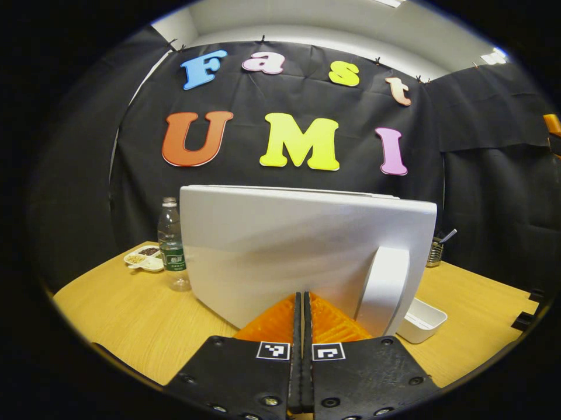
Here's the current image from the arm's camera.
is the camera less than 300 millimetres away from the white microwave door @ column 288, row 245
Yep
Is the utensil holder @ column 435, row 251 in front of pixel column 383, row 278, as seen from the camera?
Nope
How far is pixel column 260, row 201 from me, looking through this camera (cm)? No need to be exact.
Around 16 centimetres
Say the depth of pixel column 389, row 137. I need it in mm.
Around 734 millimetres
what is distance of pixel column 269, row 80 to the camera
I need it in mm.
Around 697 millimetres
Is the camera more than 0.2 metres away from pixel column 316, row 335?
Nope
